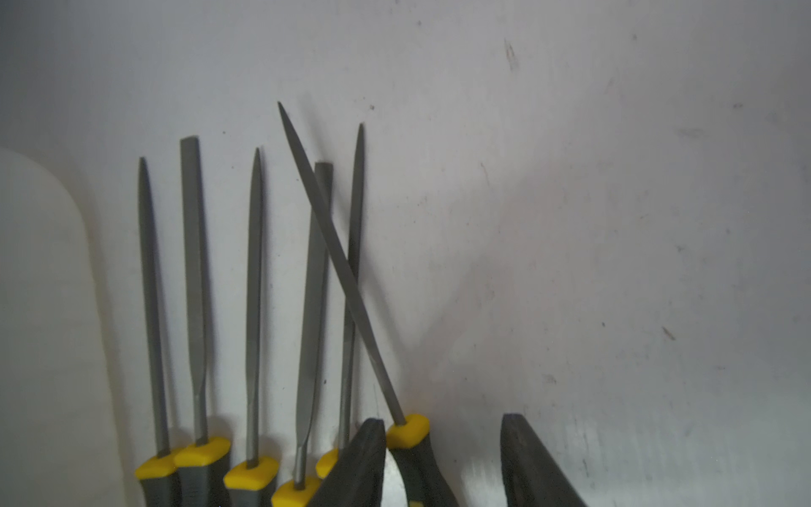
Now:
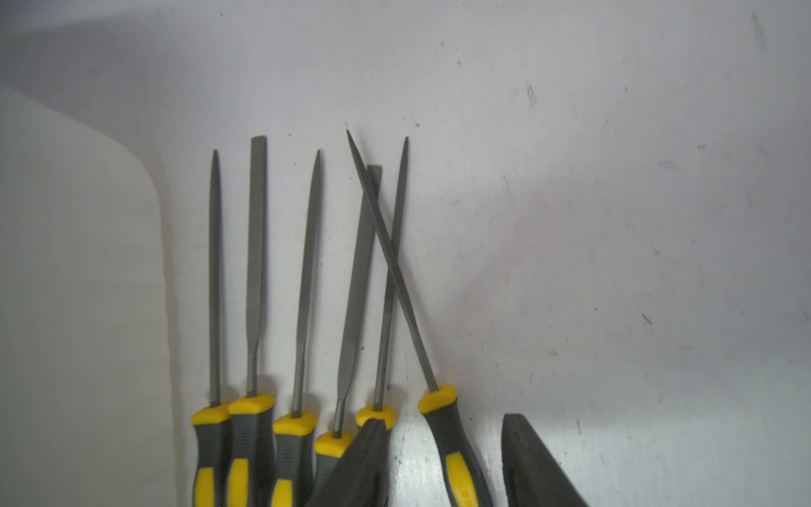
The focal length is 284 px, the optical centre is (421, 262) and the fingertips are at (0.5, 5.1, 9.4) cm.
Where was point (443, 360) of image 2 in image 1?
[418, 392]
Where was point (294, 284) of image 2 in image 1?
[240, 311]
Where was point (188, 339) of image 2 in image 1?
[131, 379]
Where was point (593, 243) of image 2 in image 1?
[597, 242]
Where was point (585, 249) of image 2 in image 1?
[587, 249]
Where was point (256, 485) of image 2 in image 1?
out of view
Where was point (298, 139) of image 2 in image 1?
[235, 137]
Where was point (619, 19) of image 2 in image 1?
out of view
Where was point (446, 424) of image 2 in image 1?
[418, 461]
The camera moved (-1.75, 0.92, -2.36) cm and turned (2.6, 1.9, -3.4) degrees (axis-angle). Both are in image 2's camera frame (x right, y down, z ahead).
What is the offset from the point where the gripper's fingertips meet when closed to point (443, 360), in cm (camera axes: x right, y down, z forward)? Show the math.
Same point in image 1: (418, 392)
Lens distortion: small
Corrected for the turn = (418, 392) rotated by (-2.6, -1.9, 3.4) degrees = (400, 407)
Shift in y = 407 - 360 = 47 px
Pixels from centre = 407 - 262 = 145 px
Depth = (focal length * move down - pixels from centre * move ahead) / shift = (284 * 0.92 - 145 * (-2.36)) / 47 = (261.28 - (-342.2)) / 47 = 603.48 / 47 = 12.8 cm
Right of the camera ~ 1.0 cm
Down from the camera ~ 4.1 cm
Offset = (right, down, depth) - fingertips = (1.0, 4.1, 12.8) - (0.5, 5.1, 9.4) = (0.5, -1.0, 3.4) cm
Would closing now pinch that exact spot? no
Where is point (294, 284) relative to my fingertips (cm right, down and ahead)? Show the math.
Same point in image 1: (240, 311)
Lens distortion: small
Corrected for the turn = (240, 311) rotated by (-2.6, -1.9, 3.4) degrees = (222, 314)
Shift in x = 222 - 294 = -72 px
Pixels from centre = 222 - 421 = -199 px
Depth = (focal length * move right - pixels from centre * move ahead) / shift = (284 * (-1.75) - (-199) * (-2.36)) / (-72) = (-497 - 469.64) / (-72) = -966.64 / (-72) = 13.4 cm
Right of the camera = (x - centre x) * depth / focal length = (294 - 421) * 13.4 / 284 = -6.0 cm
Down from the camera = (y - centre y) * depth / focal length = (284 - 262) * 13.4 / 284 = 1.0 cm
Offset = (right, down, depth) - fingertips = (-6.0, 1.0, 13.4) - (0.5, 5.1, 9.4) = (-6.5, -4.1, 4.0) cm
Would closing now pinch that exact spot? no
